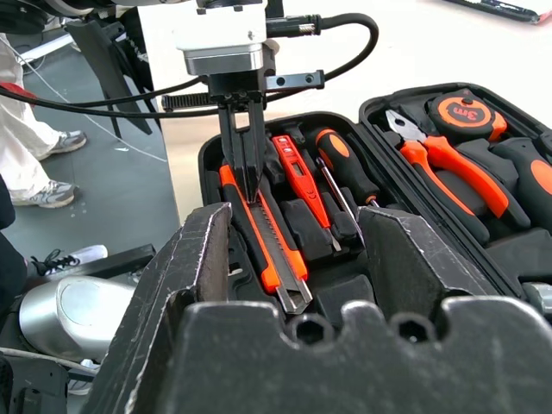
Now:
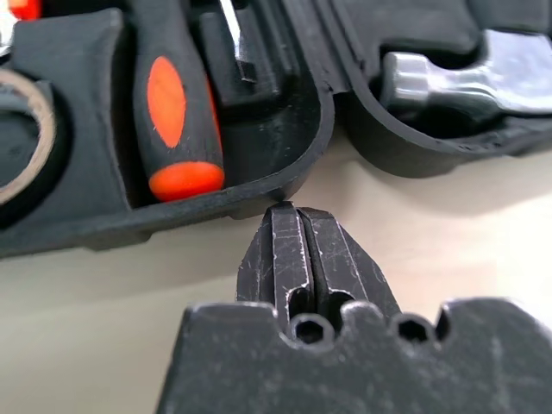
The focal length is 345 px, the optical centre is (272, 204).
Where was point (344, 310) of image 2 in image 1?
on the gripper
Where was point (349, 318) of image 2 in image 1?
on the gripper
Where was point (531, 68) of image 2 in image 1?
out of view
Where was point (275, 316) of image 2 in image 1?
on the gripper
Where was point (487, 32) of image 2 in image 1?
out of view
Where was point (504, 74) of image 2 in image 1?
out of view
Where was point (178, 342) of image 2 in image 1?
on the gripper
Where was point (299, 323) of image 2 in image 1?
on the gripper
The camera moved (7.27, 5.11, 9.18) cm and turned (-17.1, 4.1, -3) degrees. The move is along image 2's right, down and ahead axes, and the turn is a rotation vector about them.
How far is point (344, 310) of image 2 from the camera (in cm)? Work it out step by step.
Same point in image 1: it moves with the camera, so can't triangulate
Depth ≈ 5.5 cm
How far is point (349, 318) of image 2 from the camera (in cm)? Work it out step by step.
Same point in image 1: it moves with the camera, so can't triangulate
Depth ≈ 5.3 cm
